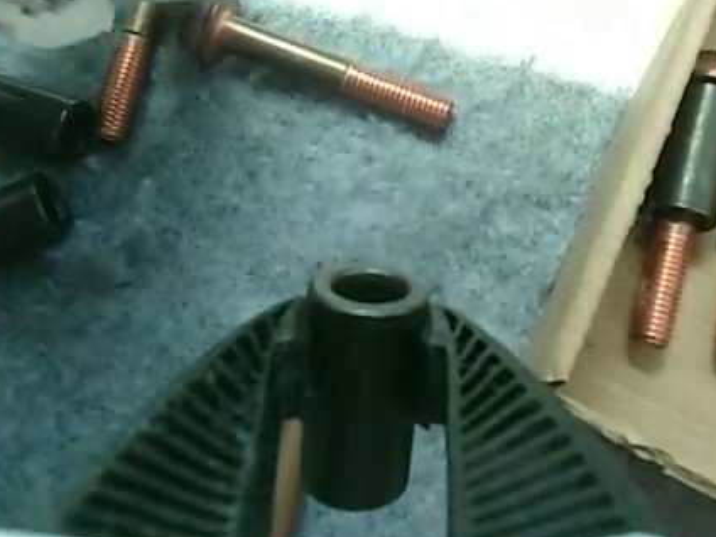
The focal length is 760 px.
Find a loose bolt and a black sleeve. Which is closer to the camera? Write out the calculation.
Loose bolt: at (320, 68), depth: about 20.0 cm
Black sleeve: at (360, 392), depth: about 11.2 cm
Compare the depths: 11.2 < 20.0
Answer: black sleeve
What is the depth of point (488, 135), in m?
0.204
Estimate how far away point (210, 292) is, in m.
0.192
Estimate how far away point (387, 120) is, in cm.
20.5
